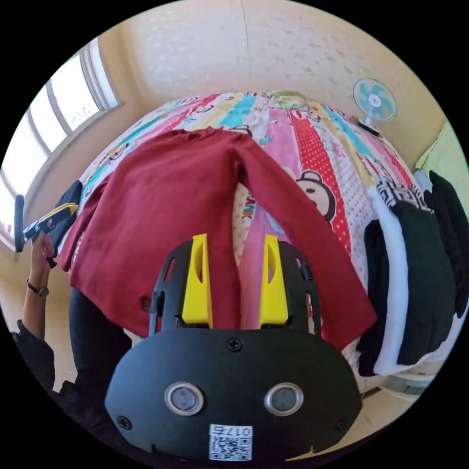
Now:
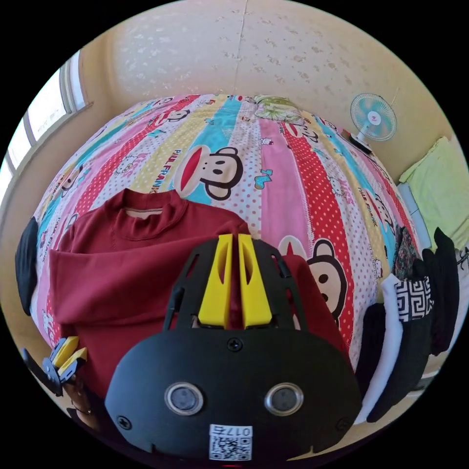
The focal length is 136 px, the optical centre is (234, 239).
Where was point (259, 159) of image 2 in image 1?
[265, 130]
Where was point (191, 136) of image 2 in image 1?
[215, 121]
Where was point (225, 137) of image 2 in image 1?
[241, 120]
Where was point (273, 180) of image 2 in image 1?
[273, 141]
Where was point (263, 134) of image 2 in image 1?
[271, 117]
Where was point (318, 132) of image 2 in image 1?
[323, 115]
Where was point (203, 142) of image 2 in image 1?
[224, 123]
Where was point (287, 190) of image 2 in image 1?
[283, 145]
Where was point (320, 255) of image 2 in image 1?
[308, 178]
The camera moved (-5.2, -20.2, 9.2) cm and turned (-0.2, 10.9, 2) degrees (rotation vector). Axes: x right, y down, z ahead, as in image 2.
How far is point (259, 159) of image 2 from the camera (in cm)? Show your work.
Same point in image 1: (265, 130)
Lens distortion: too large to triangulate
Depth: about 36.7 cm
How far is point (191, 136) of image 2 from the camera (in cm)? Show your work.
Same point in image 1: (215, 121)
Lens distortion: too large to triangulate
Depth: about 39.3 cm
